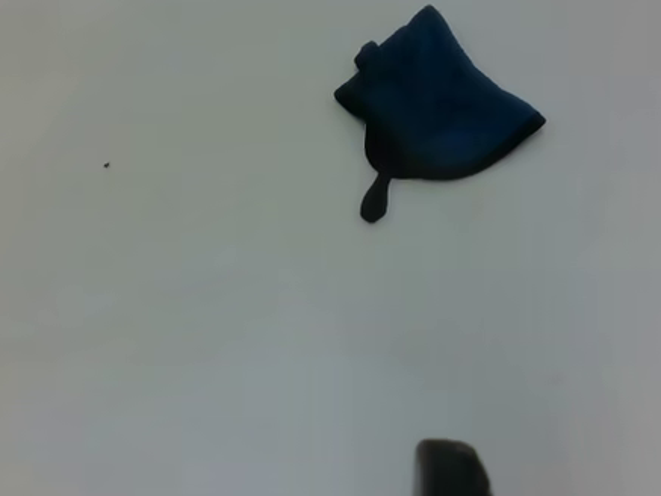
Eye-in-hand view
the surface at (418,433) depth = 19.7 in
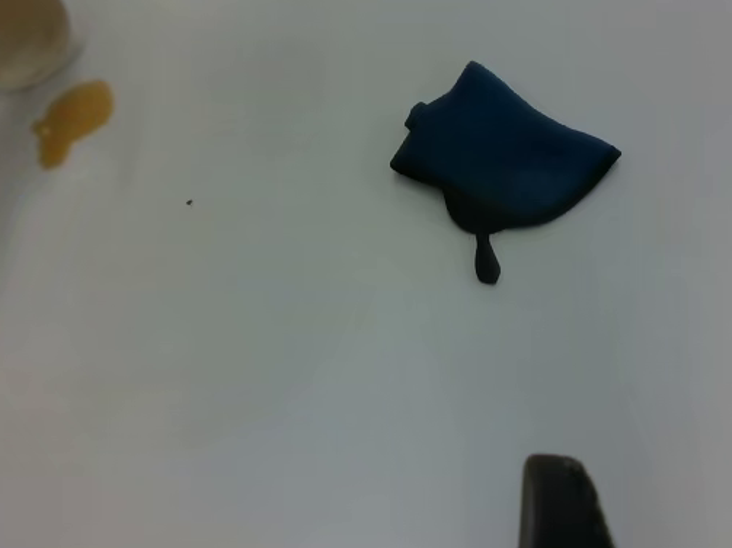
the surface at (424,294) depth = 21.6 in
